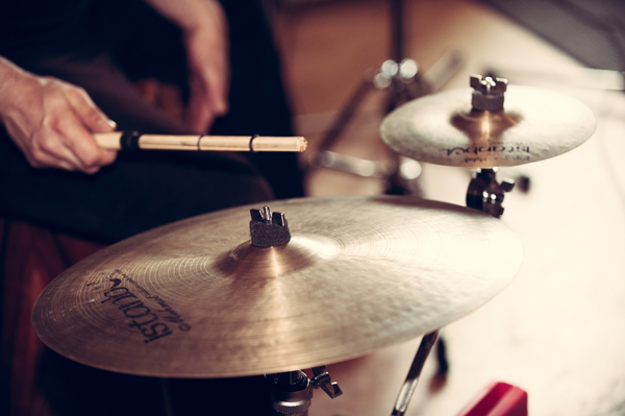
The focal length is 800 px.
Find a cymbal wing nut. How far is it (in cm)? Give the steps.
Pixel: (269, 228)
Opposite edges: (250, 214), (288, 242)
Size in the image = √((288 - 250)² + (242 - 214)²) = 47 px
Real size ≈ 4.1 cm
Depth = focal length · real size / size in the image = 800 · 4.1 / 47 = 69.8 cm
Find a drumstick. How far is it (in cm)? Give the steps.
Pixel: (200, 142)
Opposite edges: (96, 140), (306, 144)
Size in the image = √((306 - 96)² + (144 - 140)²) = 210 px
Real size ≈ 20.4 cm
Depth = focal length · real size / size in the image = 800 · 20.4 / 210 = 77.7 cm
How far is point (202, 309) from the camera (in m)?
0.645
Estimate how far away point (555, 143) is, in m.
0.781
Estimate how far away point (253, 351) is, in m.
0.594
